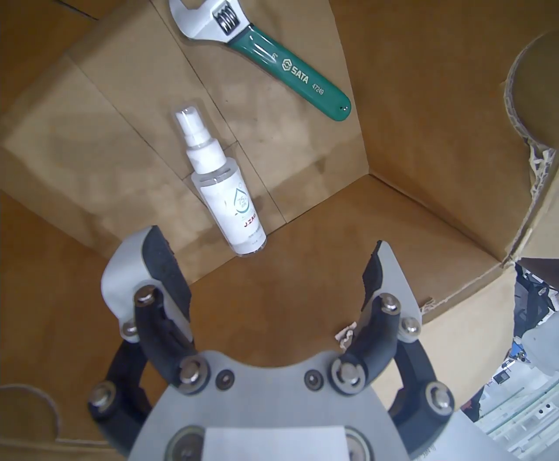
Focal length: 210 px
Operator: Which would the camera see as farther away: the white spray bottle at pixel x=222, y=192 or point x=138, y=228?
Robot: Farther: point x=138, y=228
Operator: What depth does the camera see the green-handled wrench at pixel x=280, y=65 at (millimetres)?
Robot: Approximately 150 millimetres.
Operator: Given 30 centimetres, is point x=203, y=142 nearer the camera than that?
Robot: yep
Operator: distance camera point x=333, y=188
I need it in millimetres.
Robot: Looks like 240 millimetres.
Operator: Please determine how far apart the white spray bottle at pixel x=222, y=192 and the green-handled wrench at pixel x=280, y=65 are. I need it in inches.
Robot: Close to 4.1 inches.
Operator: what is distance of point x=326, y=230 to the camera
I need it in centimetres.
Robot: 21.4 centimetres or so.
